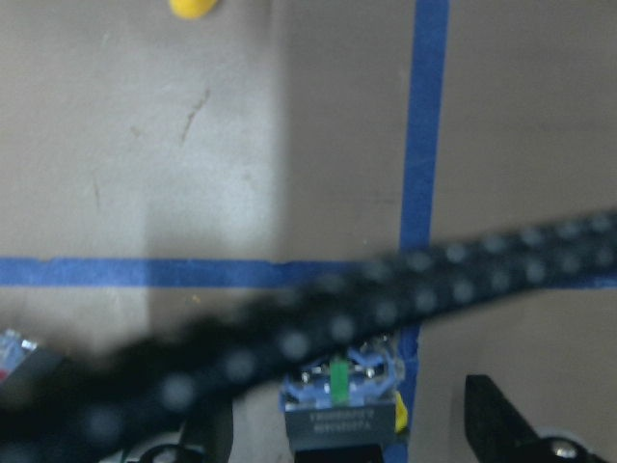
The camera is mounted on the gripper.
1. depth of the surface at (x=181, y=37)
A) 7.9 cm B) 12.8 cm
B
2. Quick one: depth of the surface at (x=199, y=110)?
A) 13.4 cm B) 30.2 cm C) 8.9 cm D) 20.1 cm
A
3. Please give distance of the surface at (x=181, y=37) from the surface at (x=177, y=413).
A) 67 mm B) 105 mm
B
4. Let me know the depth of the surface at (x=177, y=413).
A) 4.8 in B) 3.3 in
A
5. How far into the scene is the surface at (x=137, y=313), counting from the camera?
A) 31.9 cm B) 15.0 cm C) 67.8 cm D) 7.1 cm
B
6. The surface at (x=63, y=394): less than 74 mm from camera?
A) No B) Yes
A
